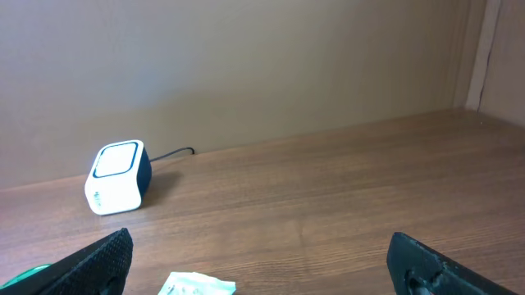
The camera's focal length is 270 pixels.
Question: Is the scanner at pixel (117, 177) within a radius of 0.2 m around the gripper fingertips?
(A) Yes
(B) No
Answer: B

